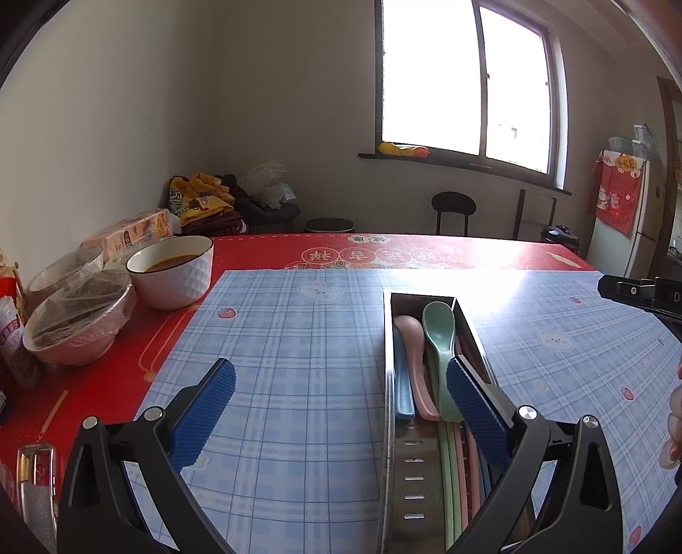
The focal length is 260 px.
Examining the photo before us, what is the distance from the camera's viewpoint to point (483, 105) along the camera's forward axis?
3.778 feet

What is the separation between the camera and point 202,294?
358 mm

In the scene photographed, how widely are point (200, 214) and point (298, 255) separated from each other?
0.43 meters

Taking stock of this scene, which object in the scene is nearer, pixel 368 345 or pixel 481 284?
pixel 368 345

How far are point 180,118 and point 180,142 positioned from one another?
11.4 centimetres

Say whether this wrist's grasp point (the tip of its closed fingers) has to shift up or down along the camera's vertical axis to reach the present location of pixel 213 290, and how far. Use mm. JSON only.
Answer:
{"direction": "up", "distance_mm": 24}

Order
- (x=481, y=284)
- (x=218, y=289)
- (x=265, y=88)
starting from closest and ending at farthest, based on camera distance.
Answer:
(x=218, y=289)
(x=481, y=284)
(x=265, y=88)

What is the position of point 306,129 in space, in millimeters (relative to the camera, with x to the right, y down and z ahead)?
(-156, -749, 1116)

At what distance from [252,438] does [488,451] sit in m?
0.18

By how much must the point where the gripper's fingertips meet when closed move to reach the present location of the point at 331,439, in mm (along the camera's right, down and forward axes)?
(-6, 87, 50)

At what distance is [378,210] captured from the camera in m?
1.31

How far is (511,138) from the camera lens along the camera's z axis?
4.110ft

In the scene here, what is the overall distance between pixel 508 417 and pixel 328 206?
130.5cm

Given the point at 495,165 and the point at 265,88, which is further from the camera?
the point at 495,165

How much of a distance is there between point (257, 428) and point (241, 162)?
4.206ft

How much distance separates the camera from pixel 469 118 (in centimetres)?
120.5

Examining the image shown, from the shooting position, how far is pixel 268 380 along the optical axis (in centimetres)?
23.3

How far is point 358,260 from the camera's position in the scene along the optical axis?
0.50 meters

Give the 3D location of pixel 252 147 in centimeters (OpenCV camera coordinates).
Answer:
(-43.0, -67.4, 112.7)

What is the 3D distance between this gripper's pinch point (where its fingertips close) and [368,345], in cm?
15.9

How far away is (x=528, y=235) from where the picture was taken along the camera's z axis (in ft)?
4.60

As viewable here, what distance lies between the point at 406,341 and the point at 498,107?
1766 mm

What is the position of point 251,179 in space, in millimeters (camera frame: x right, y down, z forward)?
(-374, -447, 1018)

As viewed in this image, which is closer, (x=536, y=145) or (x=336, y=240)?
(x=336, y=240)

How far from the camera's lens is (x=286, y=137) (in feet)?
3.68

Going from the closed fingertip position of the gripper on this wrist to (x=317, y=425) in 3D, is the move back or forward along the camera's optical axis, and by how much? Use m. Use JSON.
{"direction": "forward", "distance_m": 0.061}

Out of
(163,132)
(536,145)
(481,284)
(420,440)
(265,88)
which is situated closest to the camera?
(420,440)
